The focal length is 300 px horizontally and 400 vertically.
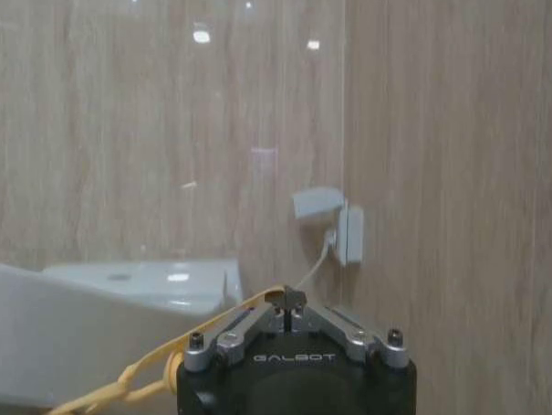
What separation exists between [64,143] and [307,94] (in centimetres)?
59.5

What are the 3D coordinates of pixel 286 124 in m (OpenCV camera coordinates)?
(0.026, -0.153, 0.728)

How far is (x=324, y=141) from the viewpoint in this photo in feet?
2.404

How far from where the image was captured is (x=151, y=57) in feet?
2.330

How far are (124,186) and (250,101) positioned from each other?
34.6 cm

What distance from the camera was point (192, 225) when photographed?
2.391 ft

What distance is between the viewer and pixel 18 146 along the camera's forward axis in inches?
27.07

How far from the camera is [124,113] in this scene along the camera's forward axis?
710 mm

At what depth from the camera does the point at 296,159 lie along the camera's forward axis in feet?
2.399

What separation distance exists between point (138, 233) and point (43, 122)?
29.5cm

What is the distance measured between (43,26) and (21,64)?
8.4 centimetres

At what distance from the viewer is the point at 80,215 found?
70.7 cm

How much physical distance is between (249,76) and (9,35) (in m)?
0.568

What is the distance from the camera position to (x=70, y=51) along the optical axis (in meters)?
0.696

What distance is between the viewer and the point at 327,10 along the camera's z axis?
728 mm

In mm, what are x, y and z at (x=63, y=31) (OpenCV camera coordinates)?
(-510, -316, 695)

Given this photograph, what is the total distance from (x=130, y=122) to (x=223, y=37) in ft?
0.898

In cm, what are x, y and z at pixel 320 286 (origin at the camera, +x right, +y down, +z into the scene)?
(11.1, 14.9, 74.0)
